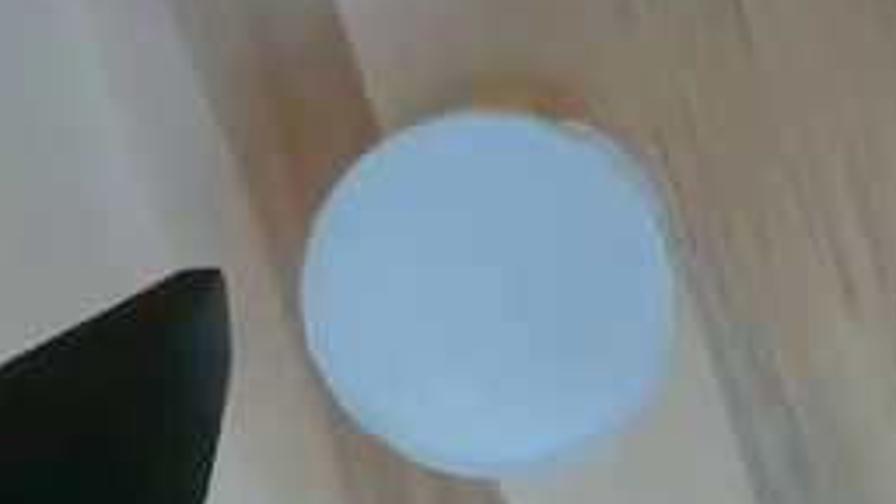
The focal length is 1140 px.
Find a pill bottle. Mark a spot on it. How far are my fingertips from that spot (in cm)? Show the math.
Where the fingertips would meet: at (586, 321), depth: about 11.0 cm
Pill bottle: at (491, 295), depth: about 13.5 cm
Forward = object depth - fingertip depth = 13.5 - 11.0 = 2.5 cm
Right of the fingertips: about -0.9 cm
Down from the fingertips: about 0.1 cm
Distance = sqrt(forward^2 + right^2 + down^2) = sqrt(2.5^2 + (-0.9)^2 + 0.1^2) = 2.7 cm
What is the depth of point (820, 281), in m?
0.200
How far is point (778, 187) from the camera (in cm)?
19.8
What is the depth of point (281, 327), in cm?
20.6
